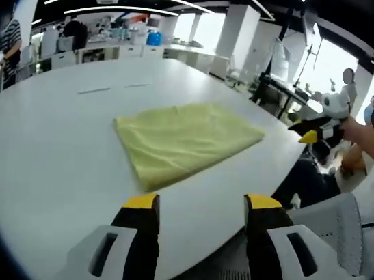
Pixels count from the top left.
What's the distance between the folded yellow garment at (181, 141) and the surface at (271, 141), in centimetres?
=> 28.9
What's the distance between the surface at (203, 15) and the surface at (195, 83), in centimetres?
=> 562.9
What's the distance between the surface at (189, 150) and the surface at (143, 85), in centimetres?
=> 37.8
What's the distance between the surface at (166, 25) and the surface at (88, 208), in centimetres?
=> 661.1
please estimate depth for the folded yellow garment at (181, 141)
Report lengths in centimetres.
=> 31.7
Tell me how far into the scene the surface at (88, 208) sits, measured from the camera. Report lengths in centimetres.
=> 16.0
